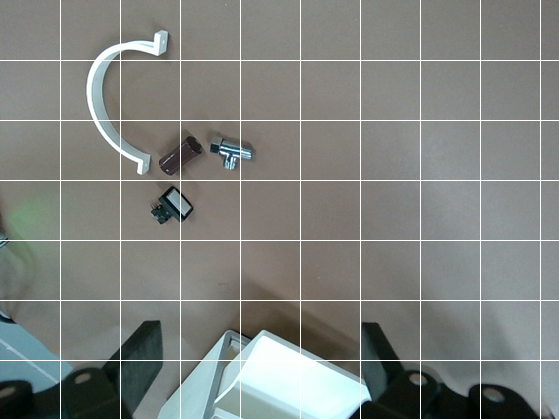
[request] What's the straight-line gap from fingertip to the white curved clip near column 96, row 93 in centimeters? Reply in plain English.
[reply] The distance separating the white curved clip near column 96, row 93 from the fingertips is 44.6 centimetres.
